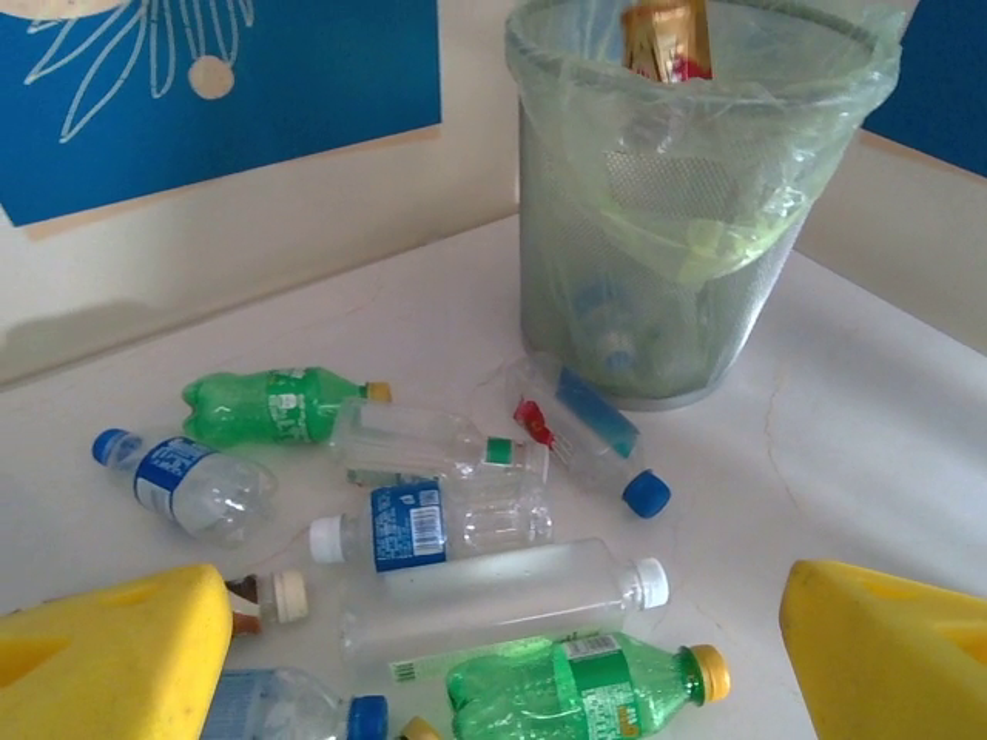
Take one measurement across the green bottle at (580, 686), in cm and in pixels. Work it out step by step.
Actual span ≈ 16.0 cm
Endpoints: (448, 686), (728, 686)
Span in pixels = 728 - 448 = 280 px
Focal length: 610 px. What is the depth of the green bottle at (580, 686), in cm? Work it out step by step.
Depth = focal length × actual span / span in pixels = 610 × 16.0 / 280 = 34.9 cm
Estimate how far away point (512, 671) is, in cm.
33.8
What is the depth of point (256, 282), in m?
0.665
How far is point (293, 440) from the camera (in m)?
0.483
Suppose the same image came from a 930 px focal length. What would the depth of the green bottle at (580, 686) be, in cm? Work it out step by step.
Depth = focal length × actual span / span in pixels = 930 × 16.0 / 280 = 53.1 cm
